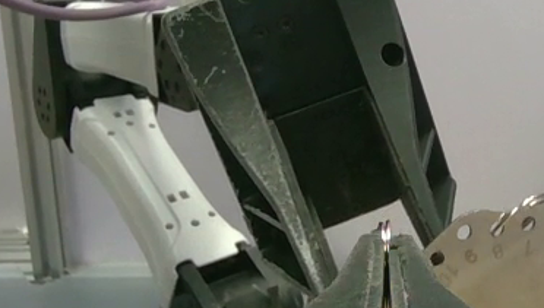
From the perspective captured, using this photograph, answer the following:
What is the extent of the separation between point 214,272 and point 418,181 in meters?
0.290

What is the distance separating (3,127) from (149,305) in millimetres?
303

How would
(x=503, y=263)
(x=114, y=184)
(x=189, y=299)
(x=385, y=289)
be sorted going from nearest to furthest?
(x=385, y=289)
(x=503, y=263)
(x=189, y=299)
(x=114, y=184)

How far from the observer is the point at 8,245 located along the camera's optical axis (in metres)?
0.861

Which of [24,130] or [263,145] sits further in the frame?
[24,130]

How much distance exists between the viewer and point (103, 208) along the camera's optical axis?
78.3 cm

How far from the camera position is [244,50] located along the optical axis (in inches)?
9.17

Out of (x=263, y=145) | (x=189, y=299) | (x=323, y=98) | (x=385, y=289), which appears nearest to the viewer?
(x=385, y=289)

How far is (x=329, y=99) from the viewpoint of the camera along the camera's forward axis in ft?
0.782

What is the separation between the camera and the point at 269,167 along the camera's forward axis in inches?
8.21

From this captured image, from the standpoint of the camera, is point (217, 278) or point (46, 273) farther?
point (46, 273)

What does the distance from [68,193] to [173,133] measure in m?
0.140

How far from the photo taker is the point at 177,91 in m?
0.393

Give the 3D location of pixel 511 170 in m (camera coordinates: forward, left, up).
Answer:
(0.718, -0.281, -0.020)

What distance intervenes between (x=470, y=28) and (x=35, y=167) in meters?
0.501

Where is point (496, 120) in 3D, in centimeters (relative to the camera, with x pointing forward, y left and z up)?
(70.3, -25.9, 3.8)

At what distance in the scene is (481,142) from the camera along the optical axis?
714mm

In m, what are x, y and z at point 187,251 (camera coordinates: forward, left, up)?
(0.476, 0.057, -0.069)

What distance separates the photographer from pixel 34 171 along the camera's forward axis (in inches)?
29.78

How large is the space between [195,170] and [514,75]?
0.381 m

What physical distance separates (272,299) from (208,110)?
0.845 ft

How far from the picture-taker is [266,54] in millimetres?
234

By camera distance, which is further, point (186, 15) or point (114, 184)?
point (114, 184)
